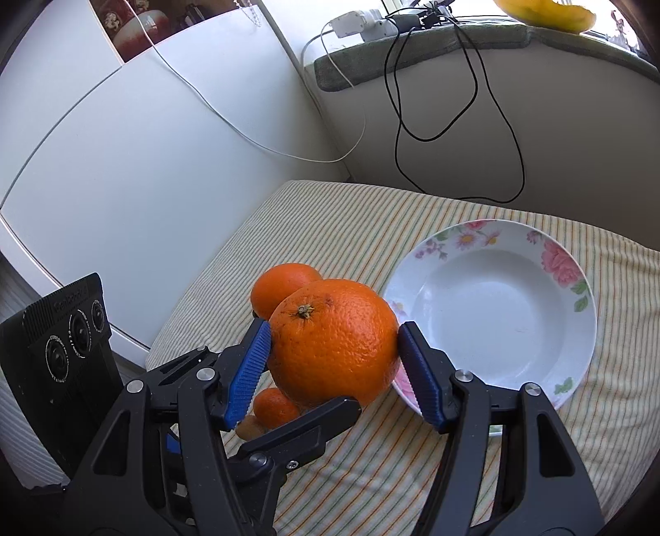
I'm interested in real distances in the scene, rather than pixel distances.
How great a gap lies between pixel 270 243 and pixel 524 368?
357 mm

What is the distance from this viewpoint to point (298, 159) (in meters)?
0.522

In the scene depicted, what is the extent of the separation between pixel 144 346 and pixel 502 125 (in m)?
0.739

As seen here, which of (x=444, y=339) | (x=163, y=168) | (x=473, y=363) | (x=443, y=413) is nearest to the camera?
(x=443, y=413)

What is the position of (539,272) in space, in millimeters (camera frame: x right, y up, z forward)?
(174, -9, 160)

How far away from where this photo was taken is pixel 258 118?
1.402 ft

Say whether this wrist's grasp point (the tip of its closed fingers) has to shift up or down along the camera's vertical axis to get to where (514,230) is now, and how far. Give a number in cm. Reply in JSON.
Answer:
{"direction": "up", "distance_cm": 6.4}

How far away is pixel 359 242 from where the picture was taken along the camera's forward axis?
295 mm

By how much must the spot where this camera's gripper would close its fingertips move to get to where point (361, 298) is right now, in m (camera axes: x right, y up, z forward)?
(0.013, 0.019, -0.009)

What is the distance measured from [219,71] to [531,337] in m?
0.577

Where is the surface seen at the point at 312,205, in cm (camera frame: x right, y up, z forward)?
(-3.0, 9.0, 39.5)

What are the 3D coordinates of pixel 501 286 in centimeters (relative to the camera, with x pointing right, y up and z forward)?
(14.7, -2.1, 18.3)

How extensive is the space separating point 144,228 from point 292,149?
337mm

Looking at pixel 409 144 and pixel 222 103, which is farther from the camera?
pixel 409 144

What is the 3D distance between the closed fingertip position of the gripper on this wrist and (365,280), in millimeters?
138

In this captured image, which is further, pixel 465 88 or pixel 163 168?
pixel 163 168

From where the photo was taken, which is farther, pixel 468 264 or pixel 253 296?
pixel 253 296

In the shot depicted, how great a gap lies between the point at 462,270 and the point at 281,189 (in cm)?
37.8

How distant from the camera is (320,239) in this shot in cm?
33.5

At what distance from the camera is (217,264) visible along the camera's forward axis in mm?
413

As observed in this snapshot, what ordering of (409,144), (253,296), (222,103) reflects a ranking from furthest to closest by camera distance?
(409,144) → (222,103) → (253,296)

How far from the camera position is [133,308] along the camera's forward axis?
0.339 m

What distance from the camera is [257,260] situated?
0.368 metres

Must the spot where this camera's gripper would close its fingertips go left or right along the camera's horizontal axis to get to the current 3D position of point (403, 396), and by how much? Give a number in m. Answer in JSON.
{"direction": "right", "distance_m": 0.046}

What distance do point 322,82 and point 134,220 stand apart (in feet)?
1.452

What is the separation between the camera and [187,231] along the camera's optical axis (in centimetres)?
39.2

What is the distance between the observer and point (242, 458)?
0.223ft
